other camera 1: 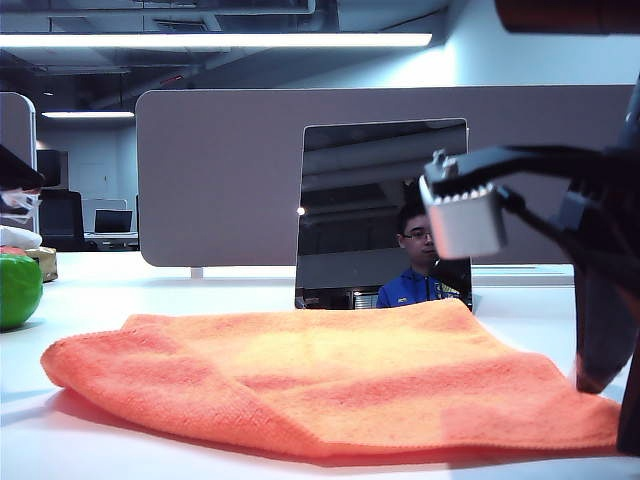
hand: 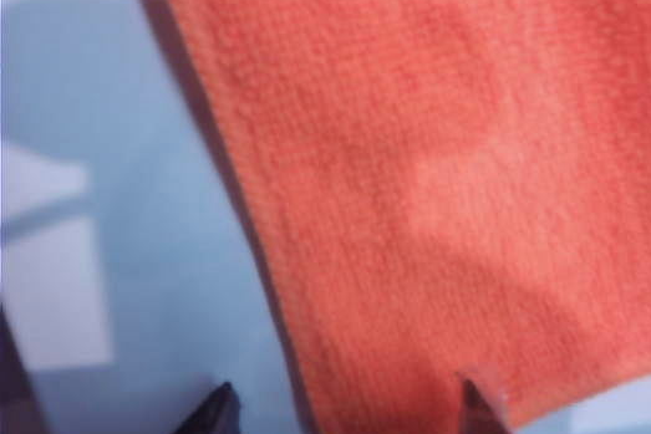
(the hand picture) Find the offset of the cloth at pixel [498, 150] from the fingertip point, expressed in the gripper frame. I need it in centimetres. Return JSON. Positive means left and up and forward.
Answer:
{"left_cm": -2.6, "up_cm": 3.0, "forward_cm": 3.0}
